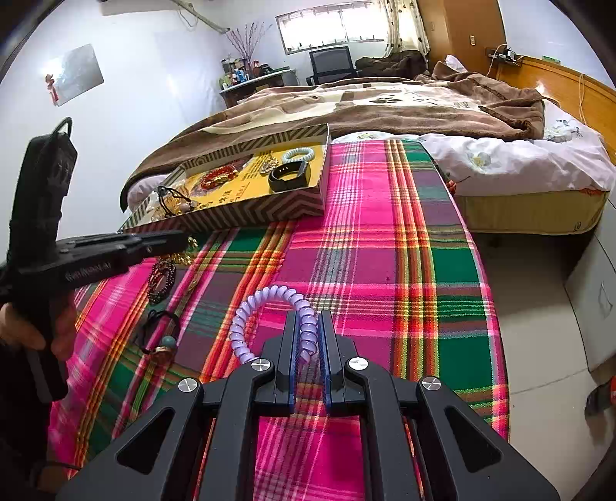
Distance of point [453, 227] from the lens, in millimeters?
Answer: approx. 188 mm
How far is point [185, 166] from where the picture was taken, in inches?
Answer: approx. 17.8 in
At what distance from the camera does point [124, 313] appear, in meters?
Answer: approx. 0.212 m
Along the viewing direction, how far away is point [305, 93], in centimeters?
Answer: approx. 111.6 cm
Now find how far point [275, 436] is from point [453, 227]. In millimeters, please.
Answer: approx. 218 mm
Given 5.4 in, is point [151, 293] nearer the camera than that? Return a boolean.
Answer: false
